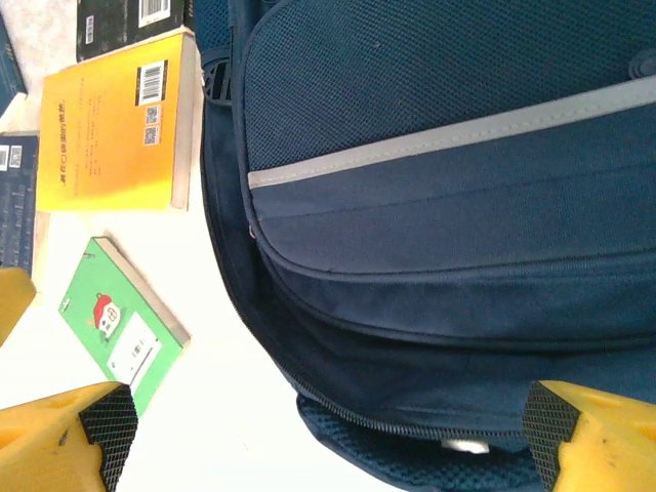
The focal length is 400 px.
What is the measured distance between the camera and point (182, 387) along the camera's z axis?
33.3 centimetres

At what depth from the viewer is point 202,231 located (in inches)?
12.77

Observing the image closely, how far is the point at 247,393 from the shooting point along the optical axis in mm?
300

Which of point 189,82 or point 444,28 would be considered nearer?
point 444,28

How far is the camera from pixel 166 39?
32.8 cm

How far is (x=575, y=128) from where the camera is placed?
152mm

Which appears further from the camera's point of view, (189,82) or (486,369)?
(189,82)

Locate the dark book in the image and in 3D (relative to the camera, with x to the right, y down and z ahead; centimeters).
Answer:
(123, 26), at (-18.1, -19.9, 35.4)

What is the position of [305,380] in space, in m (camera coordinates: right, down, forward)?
(-0.011, 0.067, 0.206)

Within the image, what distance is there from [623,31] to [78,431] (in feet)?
0.67

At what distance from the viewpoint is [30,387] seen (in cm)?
45.1

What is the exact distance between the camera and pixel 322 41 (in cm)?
21.1

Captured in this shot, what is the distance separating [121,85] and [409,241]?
310mm

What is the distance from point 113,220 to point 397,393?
318mm

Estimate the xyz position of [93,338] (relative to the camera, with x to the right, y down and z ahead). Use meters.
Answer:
(-0.218, 0.082, 0.372)

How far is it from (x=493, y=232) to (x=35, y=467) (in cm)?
16.4

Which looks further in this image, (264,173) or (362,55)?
(264,173)

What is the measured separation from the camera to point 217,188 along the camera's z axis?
0.26 metres
